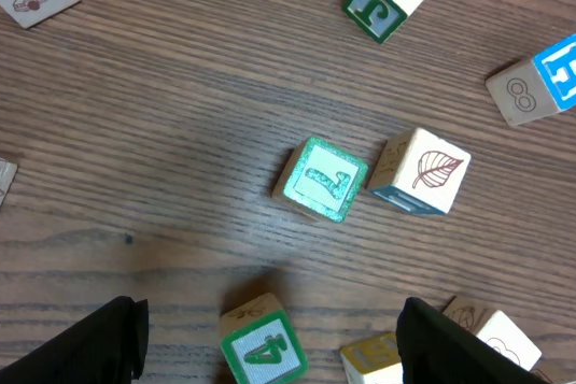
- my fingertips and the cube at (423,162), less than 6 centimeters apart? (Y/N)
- N
